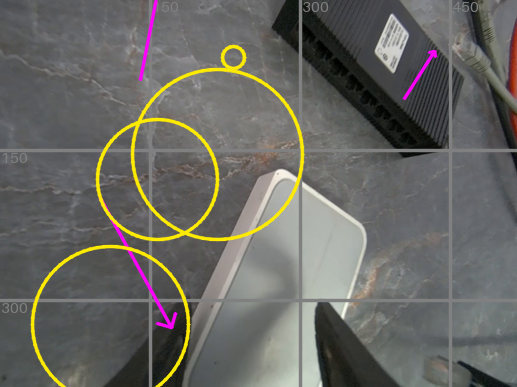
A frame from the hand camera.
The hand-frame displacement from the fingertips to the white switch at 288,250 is 0.020 metres right, 0.015 metres up and 0.022 metres forward.
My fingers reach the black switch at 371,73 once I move 0.077 metres right, 0.088 metres up and 0.087 metres forward.
